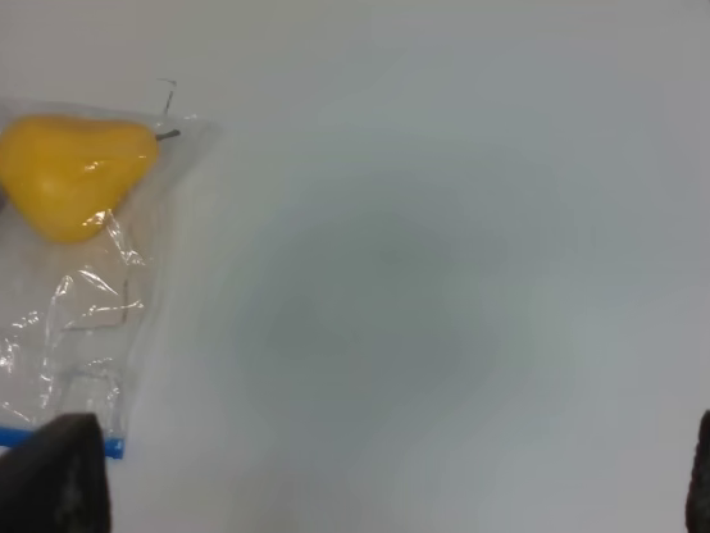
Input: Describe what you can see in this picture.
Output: A clear plastic bag with a blue strip along one edge holds a yellow, pear-shaped fruit with a dark stem at the left of a plain pale surface, with dark gripper fingers at the lower edges.
Input: I want the one farther from the camera, the spot at column 269, row 350 or the spot at column 576, row 108.
Output: spot at column 576, row 108
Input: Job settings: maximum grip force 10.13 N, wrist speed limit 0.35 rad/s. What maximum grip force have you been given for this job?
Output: The maximum grip force for this job is 10.13 N.
Input: Say how far the bag seen at column 66, row 329 is from the yellow fruit seen at column 71, row 169. In mm, please. Just the number.
Output: 95
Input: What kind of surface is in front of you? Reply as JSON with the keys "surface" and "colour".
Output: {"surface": "smooth, plain flat surface", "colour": "pale grey-white"}
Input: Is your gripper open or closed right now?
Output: The gripper is open, with its fingers far apart at the two sides of the view.
Input: So how far away from us is the bag seen at column 66, row 329 in this picture, in mm? Just the number.
Output: 462
Input: Work out how far the yellow fruit seen at column 71, row 169 is from the camera's viewpoint. In mm, please. Just the number.
Output: 468
